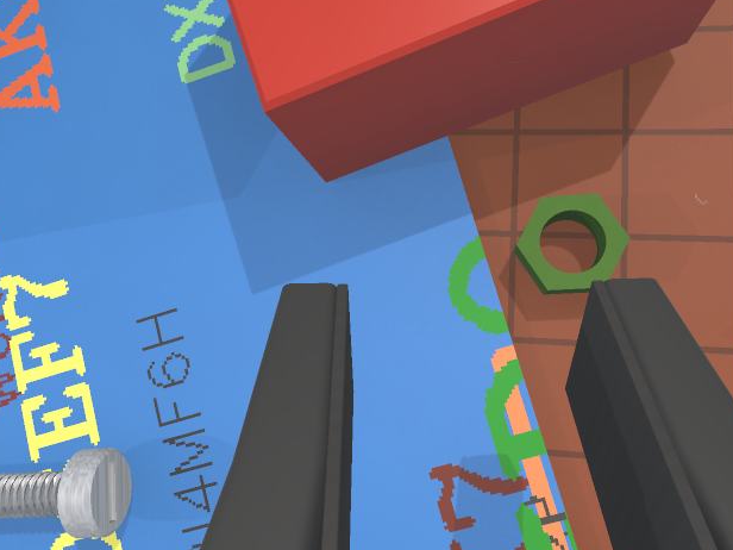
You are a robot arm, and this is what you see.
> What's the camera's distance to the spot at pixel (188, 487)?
0.123 meters or so.
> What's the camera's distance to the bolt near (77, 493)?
0.111 meters or so.
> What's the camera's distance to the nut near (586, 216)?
0.113 meters or so.
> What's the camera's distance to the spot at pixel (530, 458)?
0.114 meters or so.
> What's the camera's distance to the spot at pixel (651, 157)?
0.119 meters or so.
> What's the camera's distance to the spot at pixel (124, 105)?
0.135 meters or so.
